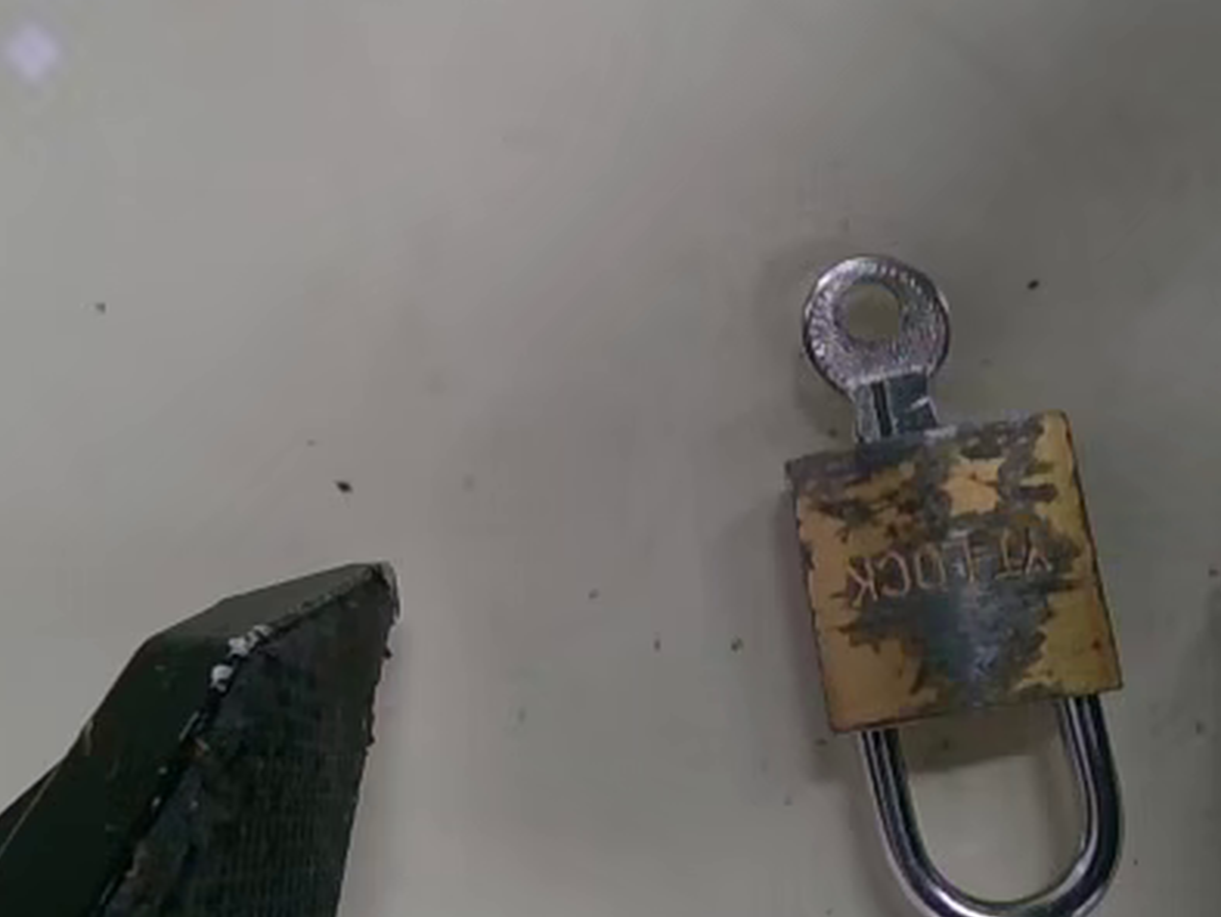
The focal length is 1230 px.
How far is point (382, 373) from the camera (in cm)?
11.1
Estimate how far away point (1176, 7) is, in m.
0.11
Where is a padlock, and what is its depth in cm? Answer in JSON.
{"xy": [952, 568], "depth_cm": 9.6}
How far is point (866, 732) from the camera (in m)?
0.10
